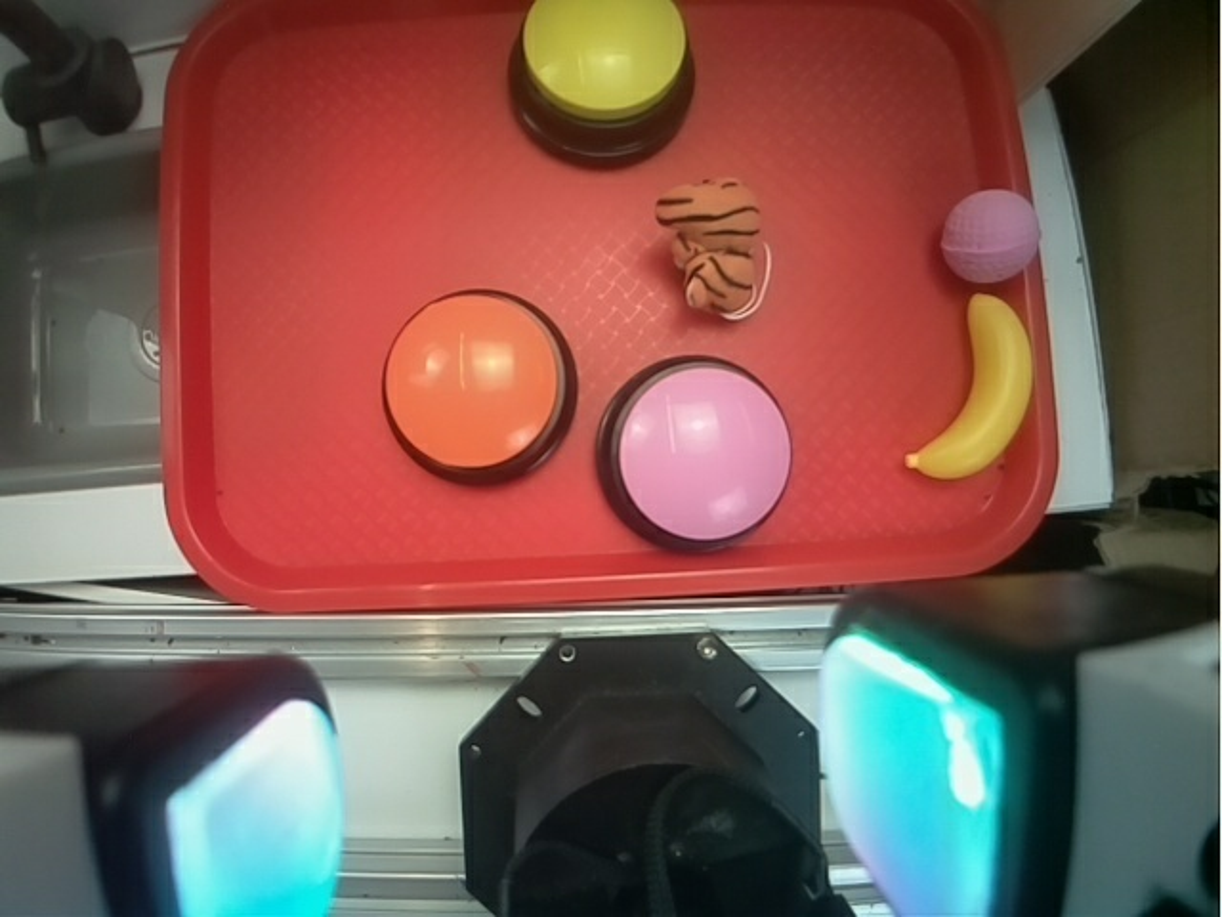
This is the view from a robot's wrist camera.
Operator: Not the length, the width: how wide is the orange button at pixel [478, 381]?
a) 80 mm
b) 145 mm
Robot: a
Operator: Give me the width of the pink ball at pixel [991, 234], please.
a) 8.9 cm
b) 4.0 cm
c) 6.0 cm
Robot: b
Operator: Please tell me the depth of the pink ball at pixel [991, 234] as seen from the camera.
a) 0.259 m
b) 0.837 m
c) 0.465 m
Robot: a
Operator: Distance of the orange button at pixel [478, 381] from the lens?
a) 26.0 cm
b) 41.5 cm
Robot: a
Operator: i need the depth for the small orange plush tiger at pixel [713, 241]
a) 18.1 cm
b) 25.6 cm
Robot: b
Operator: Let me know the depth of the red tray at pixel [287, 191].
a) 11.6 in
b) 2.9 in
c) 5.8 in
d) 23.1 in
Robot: a
